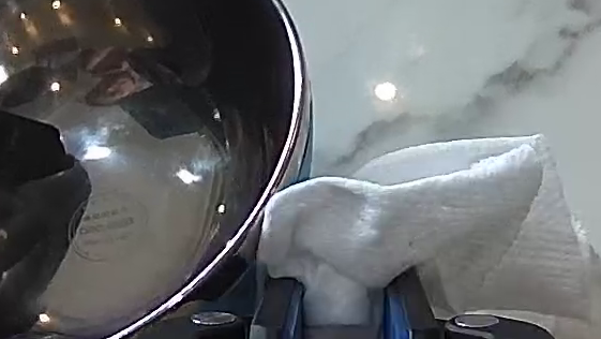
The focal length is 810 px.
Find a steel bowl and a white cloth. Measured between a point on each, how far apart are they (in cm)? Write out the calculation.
Steel bowl: at (149, 45), depth: about 21.7 cm
White cloth: at (477, 215), depth: about 13.0 cm
Offset across the image: about 8.2 cm
Depth offset = 21.7 - 13.0 = 8.7 cm
Straight-line distance = sqrt(offset across the image^2 + depth offset^2) = sqrt(8.2^2 + 8.7^2) = 12.0 cm
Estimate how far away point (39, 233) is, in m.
0.21
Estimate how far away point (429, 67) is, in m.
0.27
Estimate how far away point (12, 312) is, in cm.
19.7
